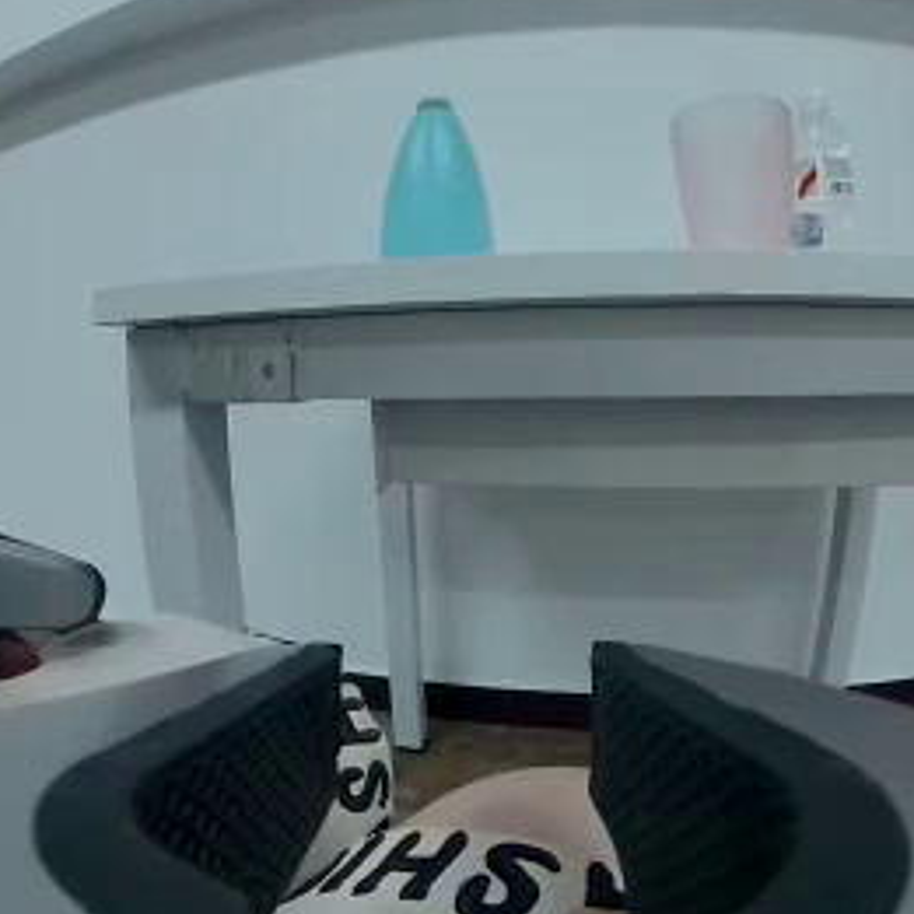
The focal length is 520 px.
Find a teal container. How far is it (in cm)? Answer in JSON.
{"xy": [439, 201], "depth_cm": 34.0}
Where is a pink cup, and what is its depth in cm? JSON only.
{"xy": [733, 145], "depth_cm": 27.0}
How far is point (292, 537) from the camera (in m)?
0.997
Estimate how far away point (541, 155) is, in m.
0.880
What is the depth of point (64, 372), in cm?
111.2
